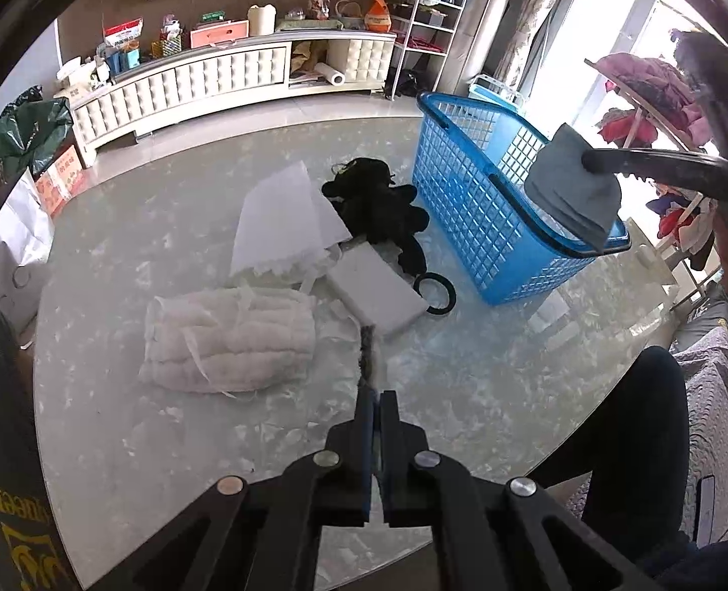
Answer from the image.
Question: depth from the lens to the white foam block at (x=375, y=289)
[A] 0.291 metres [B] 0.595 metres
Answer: A

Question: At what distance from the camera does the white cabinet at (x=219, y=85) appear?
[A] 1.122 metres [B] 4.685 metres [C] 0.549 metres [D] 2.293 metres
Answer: A

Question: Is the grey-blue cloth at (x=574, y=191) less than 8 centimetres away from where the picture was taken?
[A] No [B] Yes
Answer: A

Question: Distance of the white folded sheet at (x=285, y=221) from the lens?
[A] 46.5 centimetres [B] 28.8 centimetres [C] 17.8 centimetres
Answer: B

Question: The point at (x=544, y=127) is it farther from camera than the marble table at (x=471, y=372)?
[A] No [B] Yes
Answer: B

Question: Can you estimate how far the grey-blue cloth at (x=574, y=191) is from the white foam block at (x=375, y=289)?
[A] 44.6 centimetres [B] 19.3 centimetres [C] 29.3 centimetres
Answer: B

